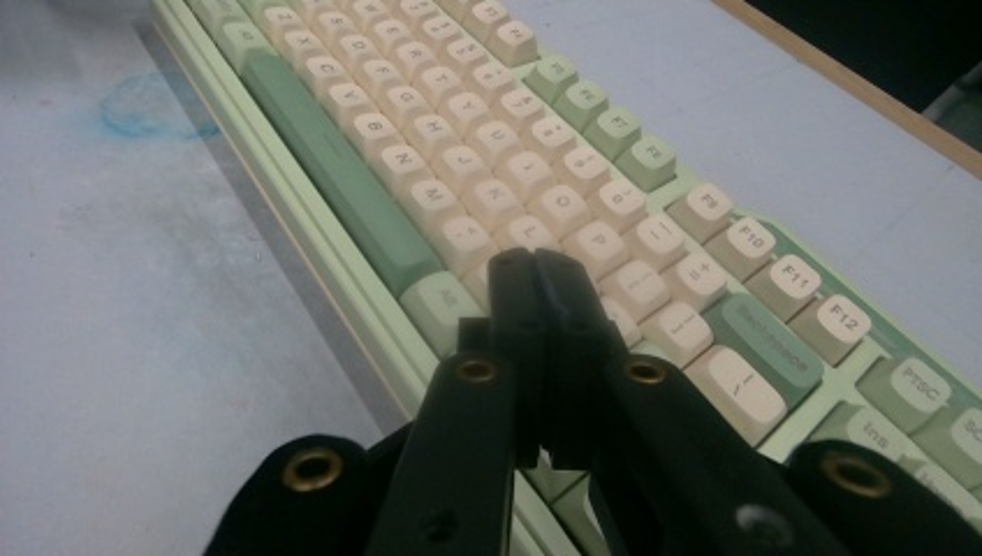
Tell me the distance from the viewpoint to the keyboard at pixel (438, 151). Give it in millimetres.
Maybe 181 mm.
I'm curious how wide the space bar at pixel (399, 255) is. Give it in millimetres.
Around 16 mm across.
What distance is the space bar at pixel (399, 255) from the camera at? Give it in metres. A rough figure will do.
I'd estimate 0.15 m.
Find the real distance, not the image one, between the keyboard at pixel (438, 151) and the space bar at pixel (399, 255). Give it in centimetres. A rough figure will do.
I get 5 cm.
